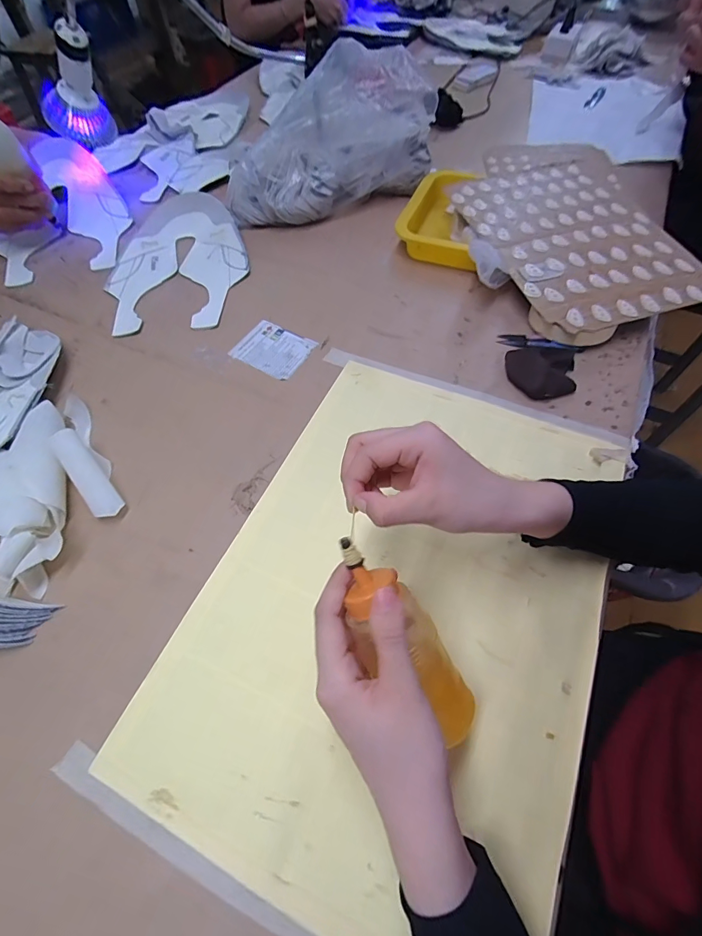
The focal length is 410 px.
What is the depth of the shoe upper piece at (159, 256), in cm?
59.0
